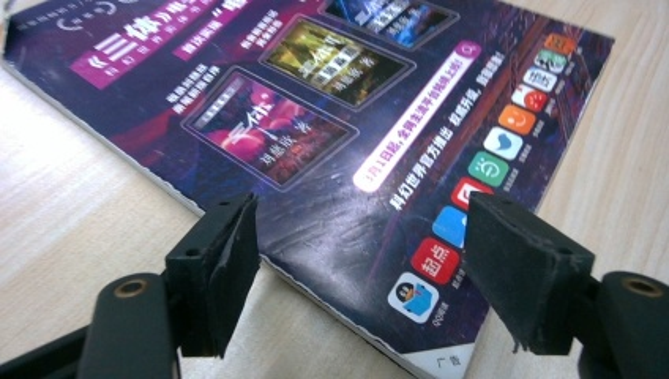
Input: Which of pixel <377, 207> and the magazine at <316, 119> is the camera farther from?
Output: magazine at <316, 119>
Input: Hey, which is nearer the camera, pixel <575, 305> or pixel <502, 332>?
Output: pixel <575, 305>
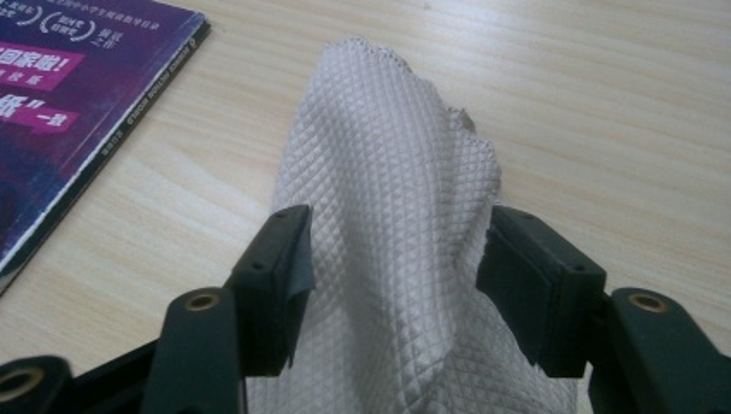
Input: Hey, which is nearer the camera, pixel <31, 100> or pixel <97, 347>?
Output: pixel <97, 347>
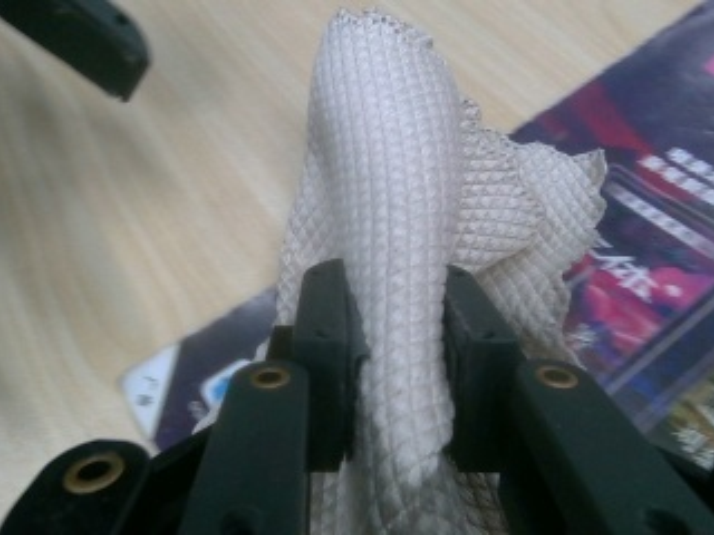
Input: Hey, which is nearer the camera, pixel <222, 371> or the cloth at <391, 168>?
Output: cloth at <391, 168>
